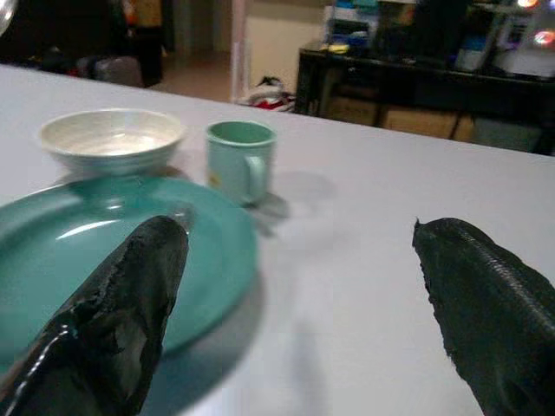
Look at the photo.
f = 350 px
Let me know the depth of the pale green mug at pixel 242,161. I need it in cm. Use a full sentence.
From the viewpoint of this photo, the pale green mug at pixel 242,161 is 36.2 centimetres away.
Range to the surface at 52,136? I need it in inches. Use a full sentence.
The surface at 52,136 is at a depth of 15.2 inches.
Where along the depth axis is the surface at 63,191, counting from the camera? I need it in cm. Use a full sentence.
The range from the camera to the surface at 63,191 is 33.1 centimetres.
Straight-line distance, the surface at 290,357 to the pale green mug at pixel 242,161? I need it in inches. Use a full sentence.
A straight line from the surface at 290,357 to the pale green mug at pixel 242,161 would be 7.8 inches long.
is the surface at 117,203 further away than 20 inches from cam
no
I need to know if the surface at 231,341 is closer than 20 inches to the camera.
yes
